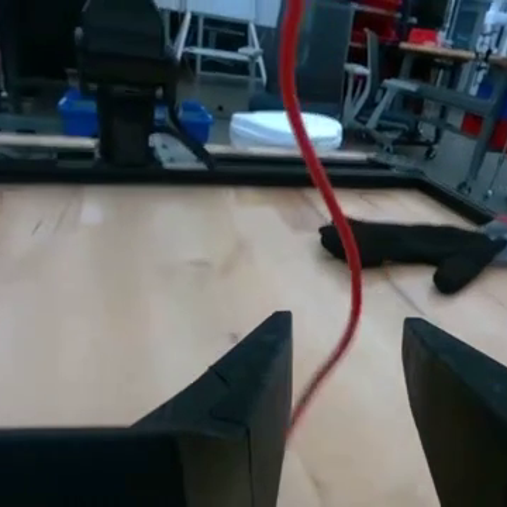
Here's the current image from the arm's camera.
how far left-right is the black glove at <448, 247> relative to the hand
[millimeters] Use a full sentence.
To line the gripper up with the black glove at <448, 247>, it needs to move 115 mm right.
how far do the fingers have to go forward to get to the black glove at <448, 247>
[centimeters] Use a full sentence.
The fingertips would come level with the black glove at <448, 247> after a forward move of 29 cm.
